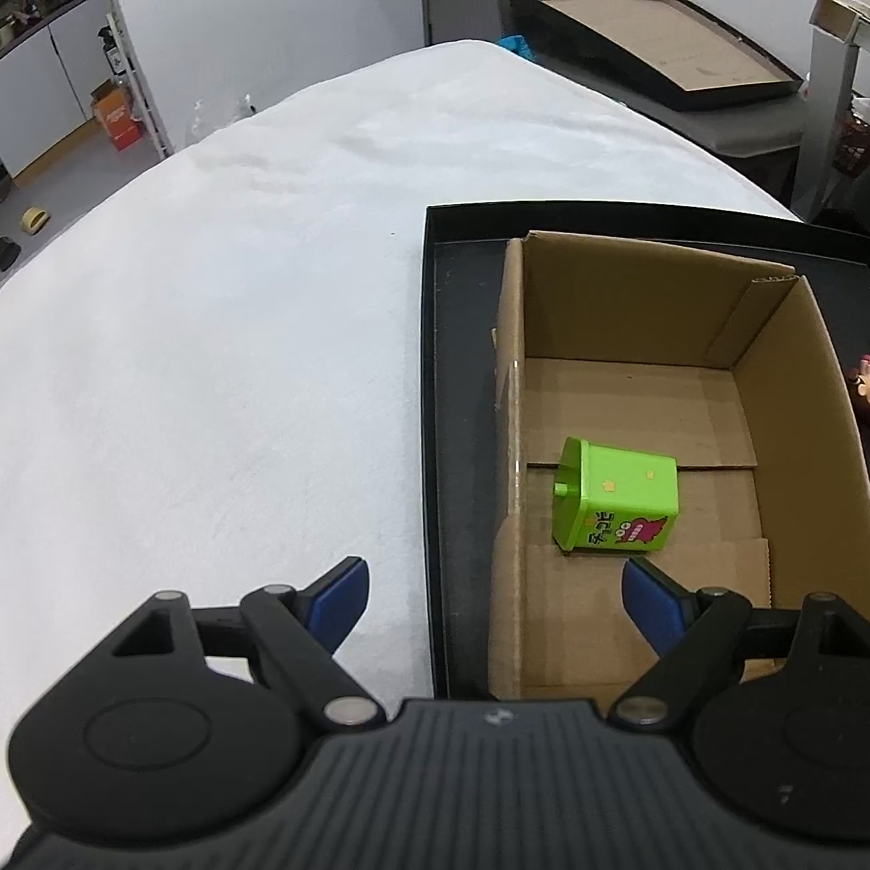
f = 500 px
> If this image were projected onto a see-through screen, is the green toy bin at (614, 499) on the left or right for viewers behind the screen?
left
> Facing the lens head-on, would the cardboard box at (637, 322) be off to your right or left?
left
